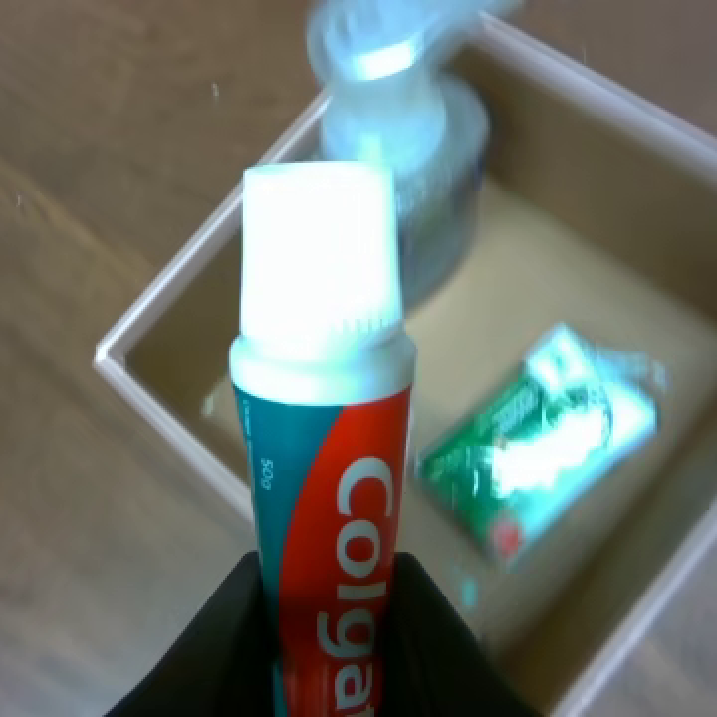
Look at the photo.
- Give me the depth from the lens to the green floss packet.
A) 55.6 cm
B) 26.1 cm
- B)
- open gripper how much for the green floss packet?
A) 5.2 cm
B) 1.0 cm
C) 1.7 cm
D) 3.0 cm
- A)
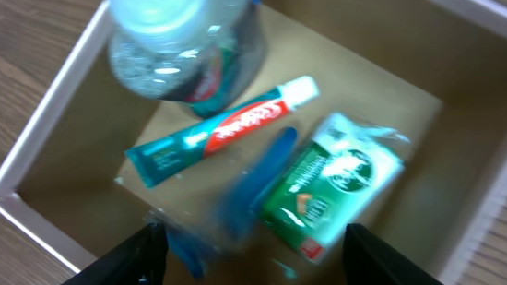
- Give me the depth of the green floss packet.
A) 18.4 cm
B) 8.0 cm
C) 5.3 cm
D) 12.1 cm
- A)
